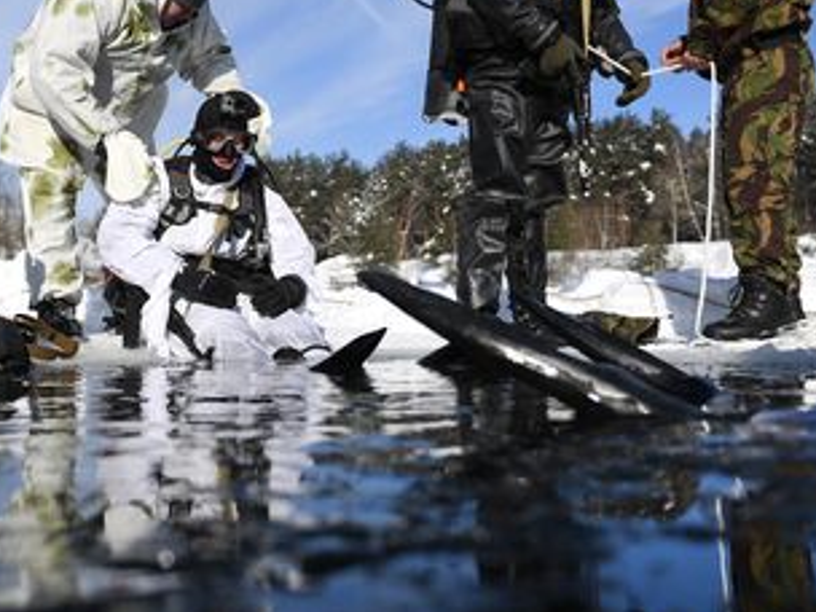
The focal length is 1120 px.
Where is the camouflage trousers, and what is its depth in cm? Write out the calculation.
Pixel: (766, 157)
Opposite edges: (763, 275), (771, 46)
Size in pixels = sqrt((771 - 763)**2 + (275 - 46)**2) = 229 px
True size ~ 76.7 cm
Depth = focal length * true size / size in pixels = 1120 * 76.7 / 229 = 375.1 cm
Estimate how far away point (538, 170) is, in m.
3.989
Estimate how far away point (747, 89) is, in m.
3.808
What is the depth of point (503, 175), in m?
3.781
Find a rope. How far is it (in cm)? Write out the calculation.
Pixel: (709, 197)
Opposite edges: (696, 339), (715, 65)
Size in pixels = sqrt((715 - 696)**2 + (339 - 65)**2) = 275 px
True size ~ 98.3 cm
Depth = focal length * true size / size in pixels = 1120 * 98.3 / 275 = 400.3 cm
